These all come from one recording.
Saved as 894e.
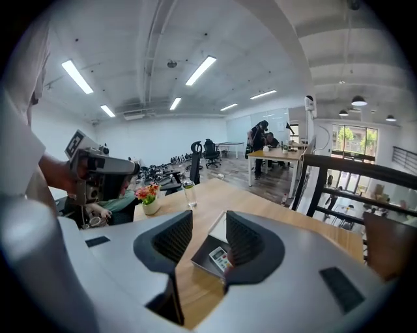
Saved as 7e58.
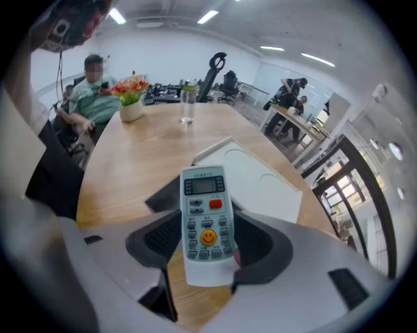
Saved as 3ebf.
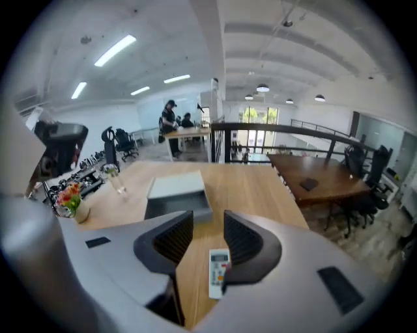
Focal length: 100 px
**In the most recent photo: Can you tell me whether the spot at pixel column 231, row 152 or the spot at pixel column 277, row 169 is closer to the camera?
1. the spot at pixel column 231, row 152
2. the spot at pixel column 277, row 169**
2

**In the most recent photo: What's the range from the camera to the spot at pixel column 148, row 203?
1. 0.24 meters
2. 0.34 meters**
2

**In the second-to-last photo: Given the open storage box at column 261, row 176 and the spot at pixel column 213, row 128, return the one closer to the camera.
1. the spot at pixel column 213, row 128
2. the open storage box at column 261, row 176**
2

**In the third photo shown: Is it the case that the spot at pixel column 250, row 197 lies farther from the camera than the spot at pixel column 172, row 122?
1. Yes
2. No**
2

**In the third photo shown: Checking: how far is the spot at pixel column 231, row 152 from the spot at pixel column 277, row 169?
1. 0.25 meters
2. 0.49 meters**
2

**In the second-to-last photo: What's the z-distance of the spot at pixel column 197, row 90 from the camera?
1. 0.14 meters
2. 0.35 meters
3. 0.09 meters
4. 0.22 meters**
2

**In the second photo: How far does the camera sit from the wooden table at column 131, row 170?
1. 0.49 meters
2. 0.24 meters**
2

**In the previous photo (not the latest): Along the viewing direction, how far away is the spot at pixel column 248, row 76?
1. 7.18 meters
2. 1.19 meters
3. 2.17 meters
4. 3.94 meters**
4

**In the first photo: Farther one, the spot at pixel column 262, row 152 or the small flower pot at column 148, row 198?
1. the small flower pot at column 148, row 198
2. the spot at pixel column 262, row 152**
2

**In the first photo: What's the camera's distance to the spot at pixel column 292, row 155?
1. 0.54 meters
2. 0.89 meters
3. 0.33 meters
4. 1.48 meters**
4

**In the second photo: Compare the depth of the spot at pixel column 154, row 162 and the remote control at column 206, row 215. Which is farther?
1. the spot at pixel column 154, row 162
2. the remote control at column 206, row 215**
1

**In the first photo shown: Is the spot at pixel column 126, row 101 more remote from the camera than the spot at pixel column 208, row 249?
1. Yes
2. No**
1

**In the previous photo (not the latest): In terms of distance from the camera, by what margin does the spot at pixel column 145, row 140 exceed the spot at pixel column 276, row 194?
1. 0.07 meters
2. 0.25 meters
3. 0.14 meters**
3

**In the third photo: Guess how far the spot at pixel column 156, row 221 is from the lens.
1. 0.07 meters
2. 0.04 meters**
1

